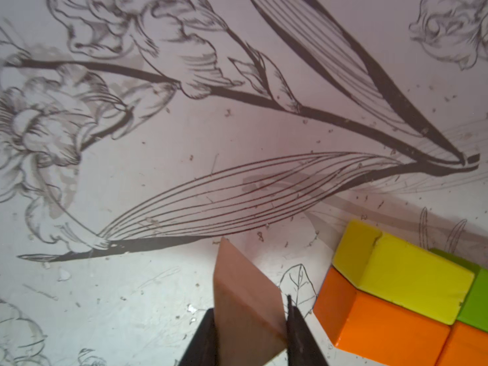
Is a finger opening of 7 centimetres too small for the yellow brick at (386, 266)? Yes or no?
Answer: No.
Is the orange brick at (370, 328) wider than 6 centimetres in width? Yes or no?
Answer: No.
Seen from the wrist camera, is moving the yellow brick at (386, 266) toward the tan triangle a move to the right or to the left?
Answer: Left.
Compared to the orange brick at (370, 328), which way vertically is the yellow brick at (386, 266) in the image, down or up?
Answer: Up.
